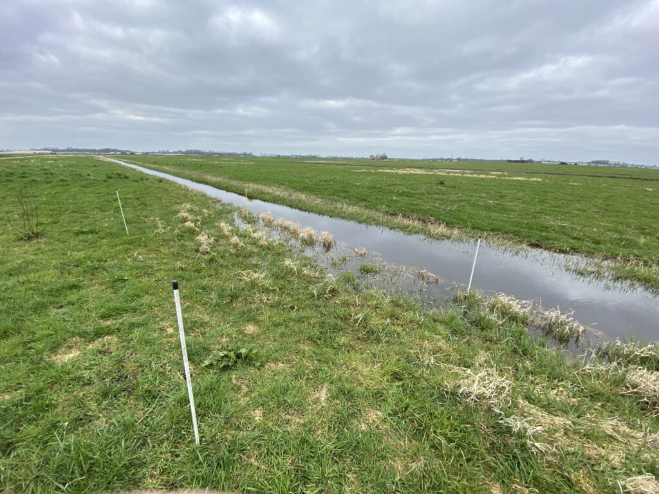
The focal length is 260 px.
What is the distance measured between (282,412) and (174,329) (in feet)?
10.2

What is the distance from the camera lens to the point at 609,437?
3.62 metres

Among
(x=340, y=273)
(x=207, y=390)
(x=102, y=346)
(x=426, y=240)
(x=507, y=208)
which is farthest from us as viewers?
(x=507, y=208)

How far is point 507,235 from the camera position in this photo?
555 inches

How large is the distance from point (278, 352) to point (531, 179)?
179ft

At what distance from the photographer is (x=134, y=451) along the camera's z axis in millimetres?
3244

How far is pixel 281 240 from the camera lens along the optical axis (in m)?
12.7

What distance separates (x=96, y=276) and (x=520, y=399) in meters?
10.3

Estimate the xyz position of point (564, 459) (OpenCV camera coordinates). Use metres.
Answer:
(2.91, 2.63, 3.27)

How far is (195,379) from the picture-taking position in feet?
14.1

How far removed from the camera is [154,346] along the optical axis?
497 cm

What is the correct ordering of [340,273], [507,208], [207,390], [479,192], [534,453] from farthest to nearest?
1. [479,192]
2. [507,208]
3. [340,273]
4. [207,390]
5. [534,453]

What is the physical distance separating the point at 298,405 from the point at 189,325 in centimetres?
320

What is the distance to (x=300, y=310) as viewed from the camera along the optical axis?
675cm

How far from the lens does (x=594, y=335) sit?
6.44 meters

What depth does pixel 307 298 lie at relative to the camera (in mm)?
7355

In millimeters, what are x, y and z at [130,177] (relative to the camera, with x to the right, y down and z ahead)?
(-23899, -8405, 31875)

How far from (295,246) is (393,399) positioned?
8667mm

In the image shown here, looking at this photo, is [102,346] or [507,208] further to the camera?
[507,208]

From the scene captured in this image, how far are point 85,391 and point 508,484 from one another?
5832 mm

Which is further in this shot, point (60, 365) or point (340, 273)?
point (340, 273)

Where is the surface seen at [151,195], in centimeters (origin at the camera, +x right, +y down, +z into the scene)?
(-1429, -411, 2127)
